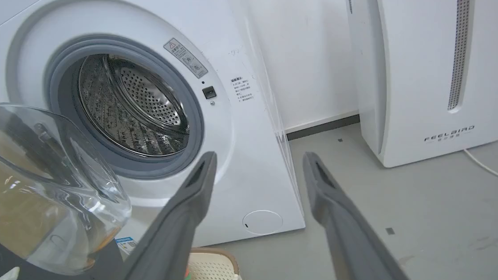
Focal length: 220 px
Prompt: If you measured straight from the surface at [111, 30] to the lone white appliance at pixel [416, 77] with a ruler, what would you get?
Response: 26.0 in

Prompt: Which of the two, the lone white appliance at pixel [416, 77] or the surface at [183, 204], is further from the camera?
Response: the lone white appliance at pixel [416, 77]

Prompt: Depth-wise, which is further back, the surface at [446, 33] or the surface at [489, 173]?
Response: the surface at [489, 173]

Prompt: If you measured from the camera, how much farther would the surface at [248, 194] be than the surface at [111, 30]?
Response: 6.8 in

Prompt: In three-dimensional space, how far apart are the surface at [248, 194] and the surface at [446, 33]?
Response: 22.9 in

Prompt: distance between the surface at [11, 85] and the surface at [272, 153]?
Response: 21.8 in

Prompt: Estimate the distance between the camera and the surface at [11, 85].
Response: 17.2 in

